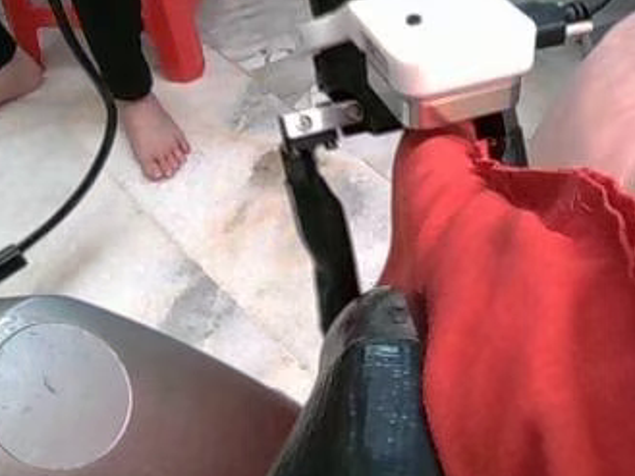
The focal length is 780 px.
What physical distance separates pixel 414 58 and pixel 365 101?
4.8 centimetres

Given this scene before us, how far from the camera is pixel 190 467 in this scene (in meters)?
0.307

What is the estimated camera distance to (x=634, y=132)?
871 mm

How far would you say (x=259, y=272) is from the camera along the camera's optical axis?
113.4 centimetres

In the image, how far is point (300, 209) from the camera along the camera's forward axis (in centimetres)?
32.2

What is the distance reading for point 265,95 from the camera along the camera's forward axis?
1.382 meters

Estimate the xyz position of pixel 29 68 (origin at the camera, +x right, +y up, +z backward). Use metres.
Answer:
(-0.510, 0.304, -1.439)

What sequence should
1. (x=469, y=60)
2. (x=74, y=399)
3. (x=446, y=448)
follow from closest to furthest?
(x=446, y=448), (x=469, y=60), (x=74, y=399)

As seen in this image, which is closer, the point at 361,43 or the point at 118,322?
the point at 361,43

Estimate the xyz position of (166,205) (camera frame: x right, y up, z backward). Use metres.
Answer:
(-0.230, 0.051, -1.230)

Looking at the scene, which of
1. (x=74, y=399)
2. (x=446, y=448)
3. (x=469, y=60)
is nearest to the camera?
(x=446, y=448)

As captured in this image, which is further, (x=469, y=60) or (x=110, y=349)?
(x=110, y=349)

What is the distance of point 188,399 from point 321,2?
162mm

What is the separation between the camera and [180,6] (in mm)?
1345

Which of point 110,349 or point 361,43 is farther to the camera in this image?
point 110,349

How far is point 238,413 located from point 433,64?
0.181 metres

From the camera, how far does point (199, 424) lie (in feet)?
1.030

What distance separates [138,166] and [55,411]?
3.441 ft

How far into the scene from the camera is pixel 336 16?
254mm

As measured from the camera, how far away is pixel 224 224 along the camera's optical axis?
119.5cm

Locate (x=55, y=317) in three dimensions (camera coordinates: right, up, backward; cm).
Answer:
(-9.3, -2.8, -28.7)

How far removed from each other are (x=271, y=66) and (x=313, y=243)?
1.144 meters

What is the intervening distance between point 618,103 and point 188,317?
63.3cm
